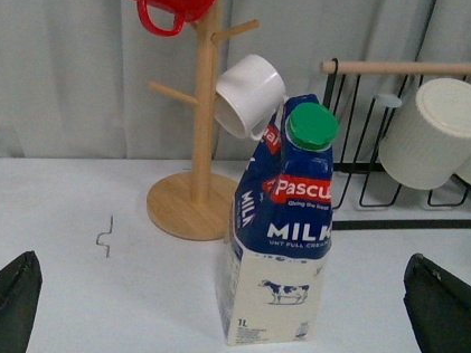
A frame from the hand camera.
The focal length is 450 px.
Q: Is this statement true or false: the green cap @ (311,125) is not to the left of the cup?
A: false
Q: Tap the cup on its right side, camera view. Does the cup end up closer or farther, relative to the green cap @ (311,125)?
A: closer
Q: Would the green cap @ (311,125) need a longer hook than the cup to pull it in to the camera?
A: no
Q: If a flash went off at the camera, which object would its light reach first, the green cap @ (311,125) or the cup?
A: the green cap
